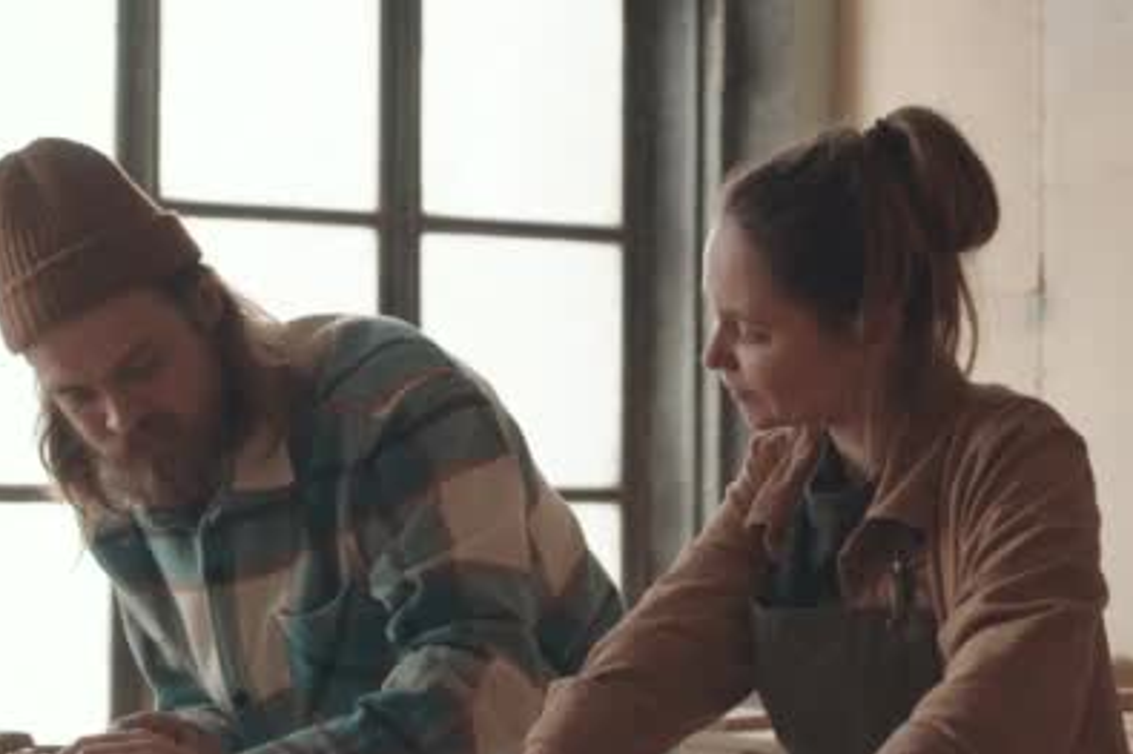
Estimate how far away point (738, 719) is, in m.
4.35
